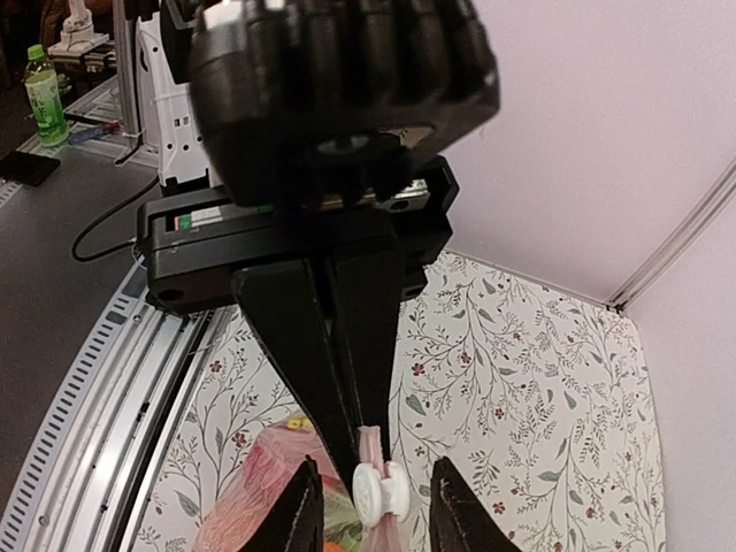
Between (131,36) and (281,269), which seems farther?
(131,36)

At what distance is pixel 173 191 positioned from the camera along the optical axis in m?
0.39

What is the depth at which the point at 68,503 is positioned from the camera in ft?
0.90

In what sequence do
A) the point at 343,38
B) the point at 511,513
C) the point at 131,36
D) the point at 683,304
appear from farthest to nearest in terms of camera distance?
the point at 683,304 > the point at 131,36 > the point at 511,513 > the point at 343,38

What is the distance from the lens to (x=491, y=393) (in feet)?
1.63

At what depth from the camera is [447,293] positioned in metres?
0.59

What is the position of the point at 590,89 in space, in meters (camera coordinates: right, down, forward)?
(0.311, -0.259, 0.450)

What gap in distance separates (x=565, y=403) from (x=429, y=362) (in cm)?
22.4

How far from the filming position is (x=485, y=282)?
2.061 ft

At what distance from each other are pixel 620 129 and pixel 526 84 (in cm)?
16.9

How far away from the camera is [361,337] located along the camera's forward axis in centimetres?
10.2

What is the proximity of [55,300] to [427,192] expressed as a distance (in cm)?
52.9

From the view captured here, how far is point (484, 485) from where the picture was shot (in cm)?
41.0

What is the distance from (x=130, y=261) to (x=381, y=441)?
1.687 feet

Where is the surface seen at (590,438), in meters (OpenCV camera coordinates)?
(0.325, 0.244, 0.479)

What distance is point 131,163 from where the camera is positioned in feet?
1.98

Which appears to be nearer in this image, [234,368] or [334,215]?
[334,215]
